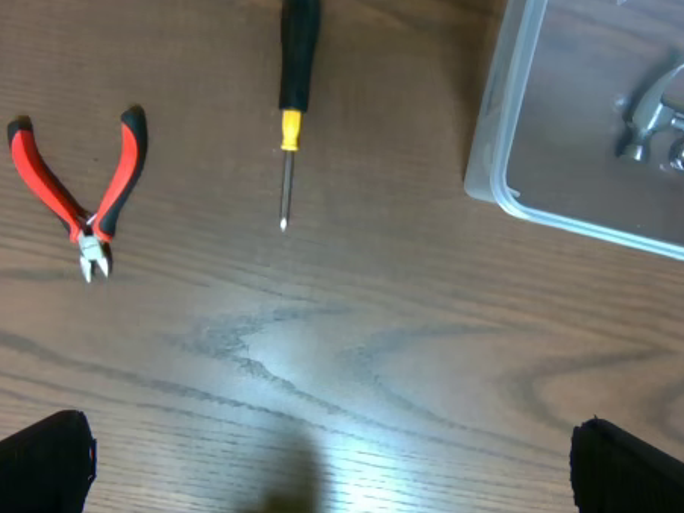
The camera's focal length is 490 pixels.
If something is placed just left of the black-and-yellow screwdriver at (294, 91) in the picture, is it on the side of the black-and-yellow screwdriver at (294, 91) that faces the hammer at (655, 116)? Return JSON.
Answer:
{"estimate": "no"}
If the arm picks up the hammer at (655, 116) and sets it down on the black-and-yellow screwdriver at (294, 91), is its sideways motion in the image rightward? Return JSON.
Answer:
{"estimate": "no"}
